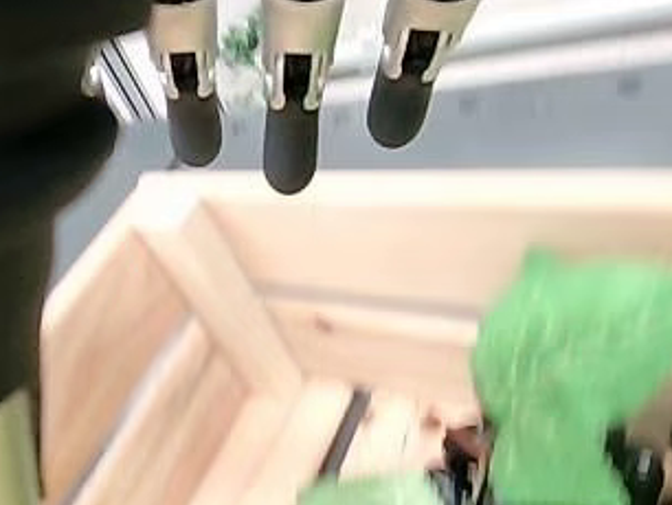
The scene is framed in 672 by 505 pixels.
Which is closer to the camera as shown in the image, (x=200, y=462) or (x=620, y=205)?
(x=620, y=205)

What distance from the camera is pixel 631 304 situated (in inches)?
7.98

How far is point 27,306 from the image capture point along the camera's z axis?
61mm

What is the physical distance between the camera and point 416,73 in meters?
0.158

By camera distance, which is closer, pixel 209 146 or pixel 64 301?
pixel 209 146

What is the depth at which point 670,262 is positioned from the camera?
8.45 inches

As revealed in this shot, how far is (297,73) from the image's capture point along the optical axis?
0.155 metres

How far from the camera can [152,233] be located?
0.285 meters

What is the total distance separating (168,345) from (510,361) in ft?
0.517

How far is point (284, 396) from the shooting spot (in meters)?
0.353

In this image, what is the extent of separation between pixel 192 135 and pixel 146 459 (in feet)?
0.605

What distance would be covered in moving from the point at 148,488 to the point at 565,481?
0.180 metres

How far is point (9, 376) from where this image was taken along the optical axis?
0.203ft

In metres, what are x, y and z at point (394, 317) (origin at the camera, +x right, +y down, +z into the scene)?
(0.024, 0.028, 0.301)

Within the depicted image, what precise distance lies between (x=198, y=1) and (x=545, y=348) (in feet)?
0.447

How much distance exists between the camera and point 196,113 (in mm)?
167

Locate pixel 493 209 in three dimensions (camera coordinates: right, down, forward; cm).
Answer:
(4.6, -1.2, 22.7)

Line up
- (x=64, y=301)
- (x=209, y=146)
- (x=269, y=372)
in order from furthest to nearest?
(x=269, y=372), (x=64, y=301), (x=209, y=146)

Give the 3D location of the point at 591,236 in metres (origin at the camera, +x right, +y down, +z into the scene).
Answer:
(0.071, -0.004, 0.219)

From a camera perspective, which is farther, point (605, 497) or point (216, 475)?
point (216, 475)

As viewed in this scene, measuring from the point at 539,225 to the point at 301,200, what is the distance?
3.22 inches

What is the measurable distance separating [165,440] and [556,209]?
0.195m

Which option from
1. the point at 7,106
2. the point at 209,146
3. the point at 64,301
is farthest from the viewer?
the point at 64,301
